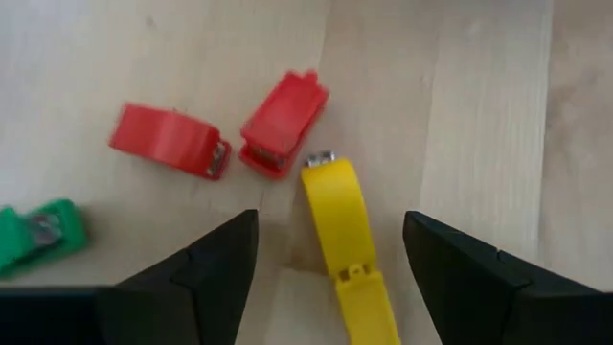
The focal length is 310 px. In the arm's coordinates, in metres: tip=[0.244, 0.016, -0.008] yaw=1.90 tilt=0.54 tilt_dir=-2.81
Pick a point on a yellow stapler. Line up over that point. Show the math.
Yellow stapler: pixel (347, 247)
Going straight down, the gripper lands at: (335, 225)
Gap right in the picture ≈ 0.003 m
Gap up in the picture ≈ -0.007 m
Picture right, in the arm's axes = (cos(yaw), sin(yaw)) = (cos(1.90), sin(1.90)) = (-0.323, 0.946)
Picture up, in the arm's axes = (-sin(yaw), cos(yaw)) = (-0.946, -0.323)
Move = gap right × picture right + gap up × picture up = 0.003 × (-0.323, 0.946) + (-0.007) × (-0.946, -0.323) = (0.006, 0.005) m
Target = tip + move = (0.244, 0.016) + (0.006, 0.005) = (0.250, 0.021) m
Distance to move = √(0.006² + 0.005²) = 0.008 m
Lined up before the move (within 0.02 m)? 0.008 < 0.02, so yes
